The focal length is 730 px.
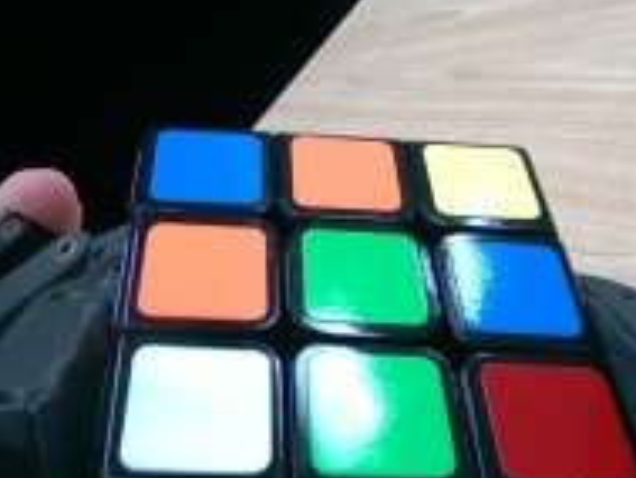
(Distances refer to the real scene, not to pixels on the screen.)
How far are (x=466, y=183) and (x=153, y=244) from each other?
0.04 m

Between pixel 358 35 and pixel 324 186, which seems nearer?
pixel 324 186

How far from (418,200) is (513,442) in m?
0.04

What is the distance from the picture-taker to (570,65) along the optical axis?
0.33 m

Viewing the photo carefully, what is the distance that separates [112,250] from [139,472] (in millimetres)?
76

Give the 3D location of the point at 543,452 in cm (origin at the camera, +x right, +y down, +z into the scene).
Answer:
(2.4, 2.3, 7.7)

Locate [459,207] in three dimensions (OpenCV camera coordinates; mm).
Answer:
(19, -4, 99)

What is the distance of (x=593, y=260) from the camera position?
9.81 inches

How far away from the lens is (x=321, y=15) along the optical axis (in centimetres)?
122.2

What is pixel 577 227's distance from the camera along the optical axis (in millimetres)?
264

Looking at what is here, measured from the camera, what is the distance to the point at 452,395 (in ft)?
0.26

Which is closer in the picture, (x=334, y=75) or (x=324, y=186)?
(x=324, y=186)

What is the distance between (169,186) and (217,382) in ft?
0.10

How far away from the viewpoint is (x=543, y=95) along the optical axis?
0.33m

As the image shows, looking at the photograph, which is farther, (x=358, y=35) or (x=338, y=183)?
(x=358, y=35)

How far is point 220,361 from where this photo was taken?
0.252 ft

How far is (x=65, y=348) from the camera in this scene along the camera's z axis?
0.240 feet
